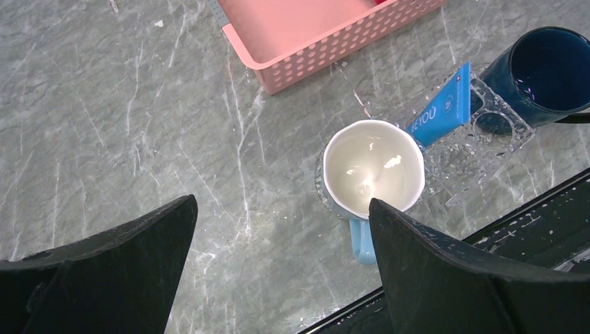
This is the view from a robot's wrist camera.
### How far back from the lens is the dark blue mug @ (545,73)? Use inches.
12.9 inches.

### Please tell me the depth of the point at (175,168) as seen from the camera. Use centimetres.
36.9 centimetres.

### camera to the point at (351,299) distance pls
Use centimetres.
33.2 centimetres.

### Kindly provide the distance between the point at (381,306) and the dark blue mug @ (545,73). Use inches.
12.4 inches.

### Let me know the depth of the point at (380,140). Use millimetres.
268 millimetres.

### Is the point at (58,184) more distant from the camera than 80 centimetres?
Nope.

